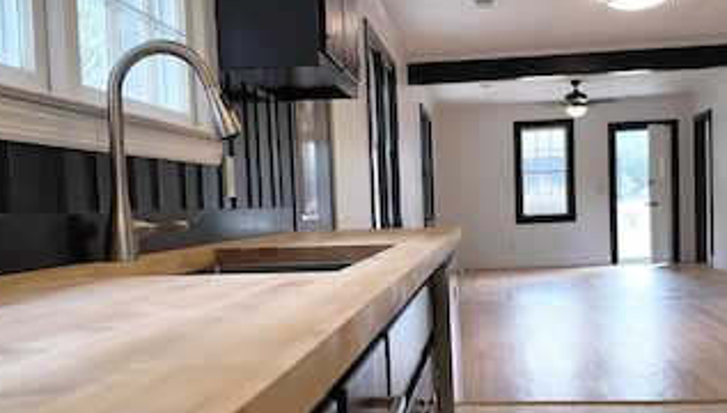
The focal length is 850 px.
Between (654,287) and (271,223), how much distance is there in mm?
6560

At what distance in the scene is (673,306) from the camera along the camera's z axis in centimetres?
713

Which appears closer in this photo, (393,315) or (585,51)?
(393,315)

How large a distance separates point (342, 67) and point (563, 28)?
4761mm

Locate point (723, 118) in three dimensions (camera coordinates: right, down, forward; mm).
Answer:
(4348, -1063, 10111)

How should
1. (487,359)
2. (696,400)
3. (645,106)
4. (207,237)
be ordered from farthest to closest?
(645,106) → (487,359) → (696,400) → (207,237)

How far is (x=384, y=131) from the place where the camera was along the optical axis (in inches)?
245

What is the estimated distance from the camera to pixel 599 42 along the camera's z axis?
25.5 feet

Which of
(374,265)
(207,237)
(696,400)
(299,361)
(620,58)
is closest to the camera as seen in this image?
(299,361)

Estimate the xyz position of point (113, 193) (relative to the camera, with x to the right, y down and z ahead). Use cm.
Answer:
(-49, -2, 172)

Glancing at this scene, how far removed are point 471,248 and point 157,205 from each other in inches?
414

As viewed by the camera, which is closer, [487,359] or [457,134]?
[487,359]

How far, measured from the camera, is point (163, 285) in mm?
1266

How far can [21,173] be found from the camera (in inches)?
59.6

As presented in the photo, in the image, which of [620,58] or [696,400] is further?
[620,58]

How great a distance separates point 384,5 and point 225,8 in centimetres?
371

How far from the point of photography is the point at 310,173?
3704 millimetres

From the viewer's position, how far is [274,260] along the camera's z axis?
2.14 meters

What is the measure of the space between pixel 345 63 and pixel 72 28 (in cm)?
128

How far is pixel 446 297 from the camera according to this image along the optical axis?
2066mm

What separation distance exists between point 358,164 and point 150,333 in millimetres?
4177

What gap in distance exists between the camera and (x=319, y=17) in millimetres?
2504

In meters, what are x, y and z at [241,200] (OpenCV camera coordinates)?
(-0.38, -0.02, 2.72)
